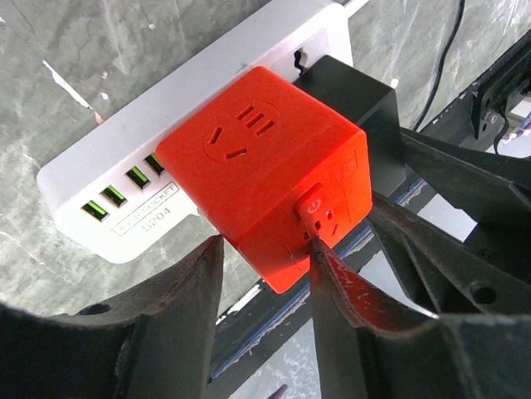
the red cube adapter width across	7.7 centimeters
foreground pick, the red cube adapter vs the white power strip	the red cube adapter
